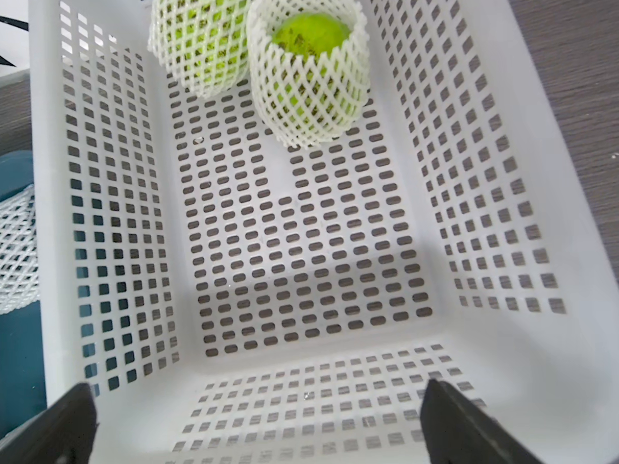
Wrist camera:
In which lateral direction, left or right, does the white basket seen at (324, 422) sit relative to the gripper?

Right

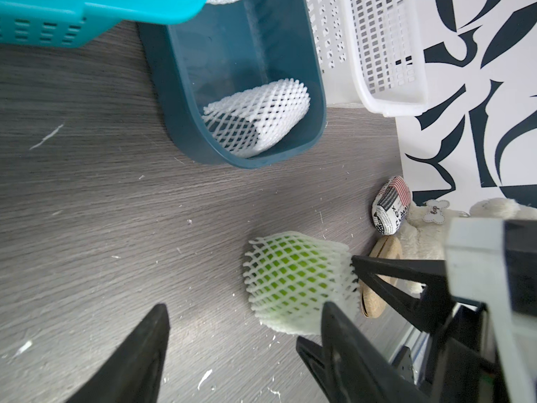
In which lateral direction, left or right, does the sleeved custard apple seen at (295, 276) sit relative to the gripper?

Right

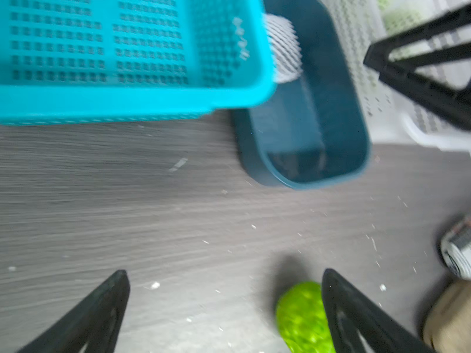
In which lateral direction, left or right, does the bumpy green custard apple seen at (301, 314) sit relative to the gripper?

Right

